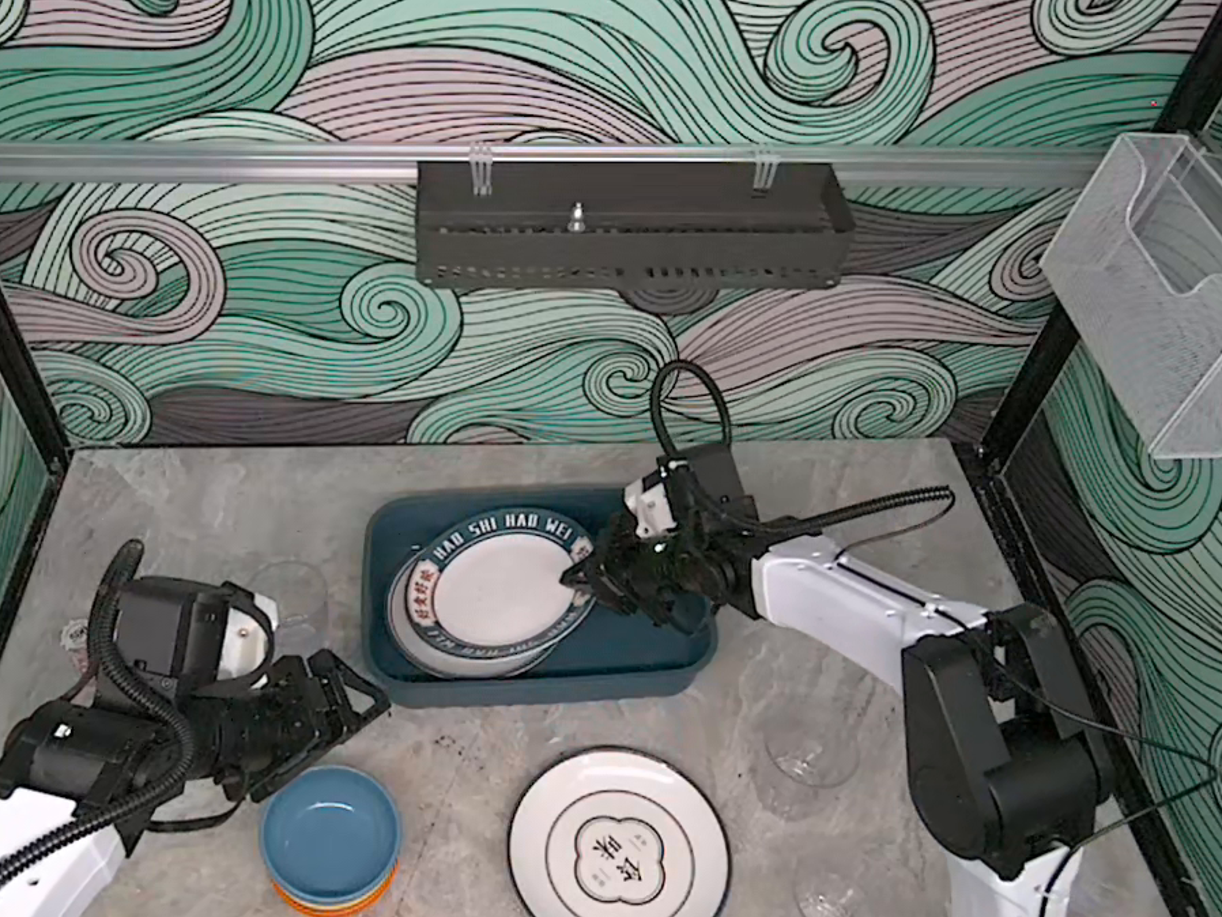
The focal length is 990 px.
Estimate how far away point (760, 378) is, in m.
1.229
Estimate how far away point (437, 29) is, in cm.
90.7
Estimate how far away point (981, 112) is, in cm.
96.7
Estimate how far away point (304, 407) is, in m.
1.247
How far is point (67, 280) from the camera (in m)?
1.106
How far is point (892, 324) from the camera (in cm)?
117.0
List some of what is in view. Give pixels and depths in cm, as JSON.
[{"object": "clear plastic cup", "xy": [845, 904], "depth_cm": 85.1}, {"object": "blue shallow bowl", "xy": [323, 837], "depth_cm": 84.0}, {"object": "orange shallow bowl", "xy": [302, 905], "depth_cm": 80.9}, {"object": "teal plastic bin", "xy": [621, 657], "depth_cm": 100.7}]
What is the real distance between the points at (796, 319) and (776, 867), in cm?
61.6
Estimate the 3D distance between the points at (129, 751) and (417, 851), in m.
0.446
